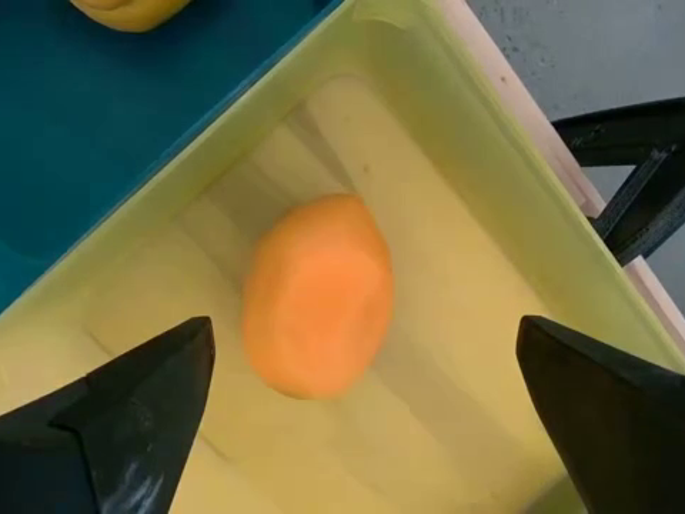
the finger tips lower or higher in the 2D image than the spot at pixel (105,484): higher
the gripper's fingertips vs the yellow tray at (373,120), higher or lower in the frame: lower
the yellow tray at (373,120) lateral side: right
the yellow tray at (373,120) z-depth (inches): 8.1
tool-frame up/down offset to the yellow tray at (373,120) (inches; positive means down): -1.7
